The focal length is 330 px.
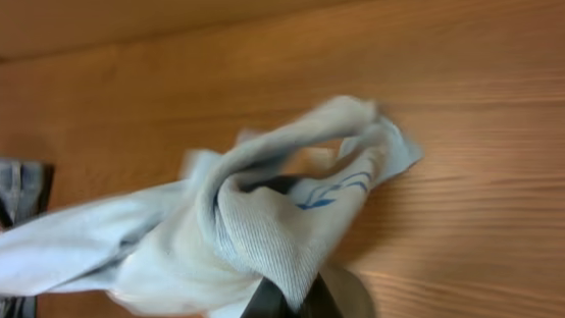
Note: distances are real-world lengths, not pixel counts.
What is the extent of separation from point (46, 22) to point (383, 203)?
2.239 ft

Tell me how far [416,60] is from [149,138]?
1.470 feet

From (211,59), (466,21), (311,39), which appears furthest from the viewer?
(211,59)

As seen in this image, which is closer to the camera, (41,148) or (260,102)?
(260,102)

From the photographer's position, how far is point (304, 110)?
0.476 meters

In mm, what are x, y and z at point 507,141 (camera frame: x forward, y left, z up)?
(366, -256, 20)

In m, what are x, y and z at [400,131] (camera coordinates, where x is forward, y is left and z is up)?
(0.415, -0.150, 0.034)

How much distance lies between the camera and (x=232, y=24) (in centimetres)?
55.9

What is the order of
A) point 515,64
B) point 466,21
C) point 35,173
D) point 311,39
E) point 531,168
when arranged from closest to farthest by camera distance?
point 531,168 < point 515,64 < point 466,21 < point 311,39 < point 35,173

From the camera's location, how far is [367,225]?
41.2 centimetres

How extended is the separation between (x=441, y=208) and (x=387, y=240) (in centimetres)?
7.4

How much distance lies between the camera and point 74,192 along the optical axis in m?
0.636

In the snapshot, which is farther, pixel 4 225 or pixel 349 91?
pixel 4 225

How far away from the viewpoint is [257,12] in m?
0.529

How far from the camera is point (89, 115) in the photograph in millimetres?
662

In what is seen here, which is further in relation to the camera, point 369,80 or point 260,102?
point 260,102

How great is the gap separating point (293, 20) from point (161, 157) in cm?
31.1

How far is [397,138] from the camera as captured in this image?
0.410 meters

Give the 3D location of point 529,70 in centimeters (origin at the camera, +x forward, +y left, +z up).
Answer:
(37.0, -28.5, 10.2)

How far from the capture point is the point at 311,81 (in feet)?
1.576

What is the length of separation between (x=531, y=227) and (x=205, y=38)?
21.42 inches

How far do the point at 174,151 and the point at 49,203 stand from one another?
314mm

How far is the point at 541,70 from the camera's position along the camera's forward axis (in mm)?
365
